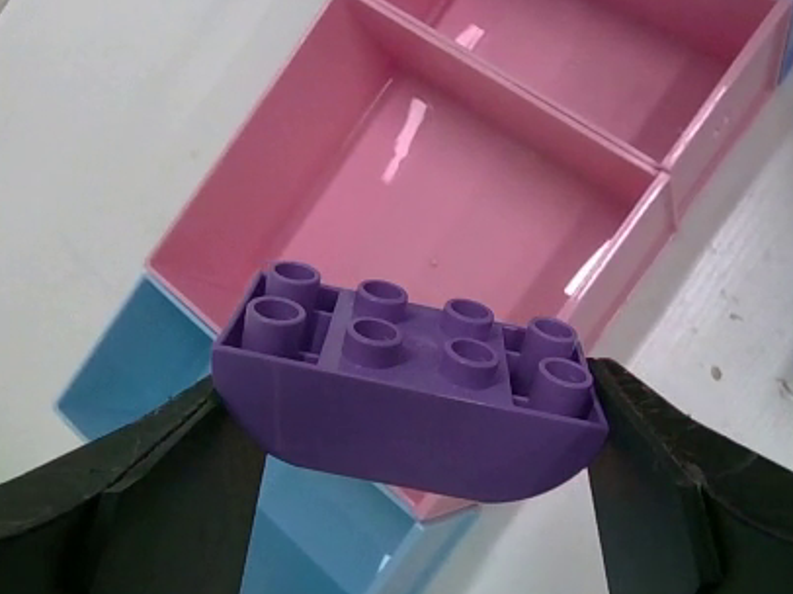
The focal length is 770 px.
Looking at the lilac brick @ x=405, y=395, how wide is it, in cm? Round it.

3

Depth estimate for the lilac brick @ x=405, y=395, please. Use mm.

112

